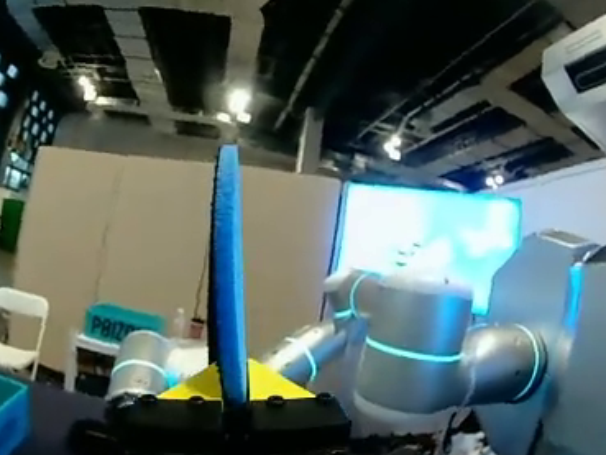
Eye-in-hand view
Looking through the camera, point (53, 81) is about 5.98 metres away.
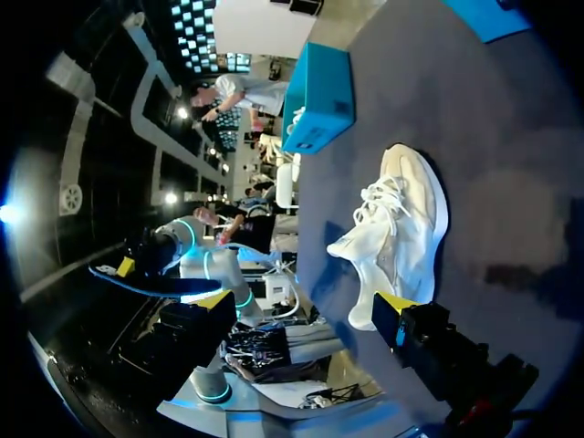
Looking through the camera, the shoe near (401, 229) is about 0.22 metres away.
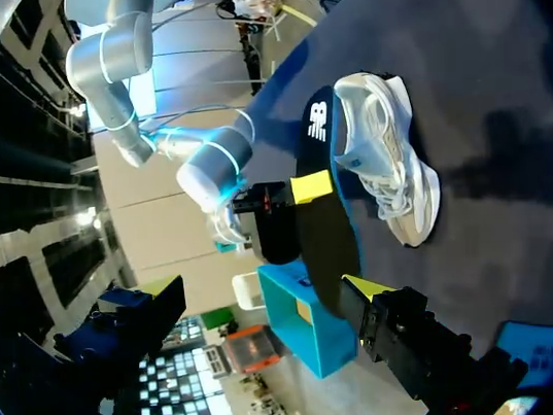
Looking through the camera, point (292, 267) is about 0.72 metres away.
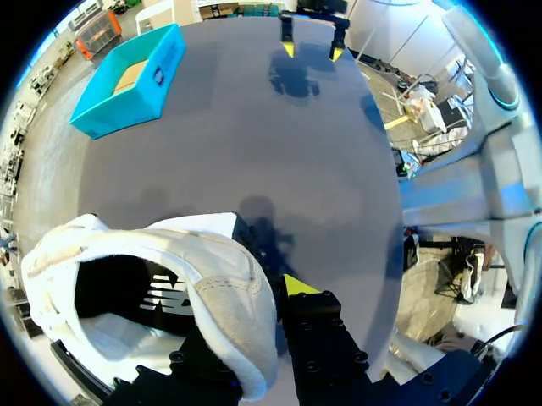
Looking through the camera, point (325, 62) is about 0.44 metres away.
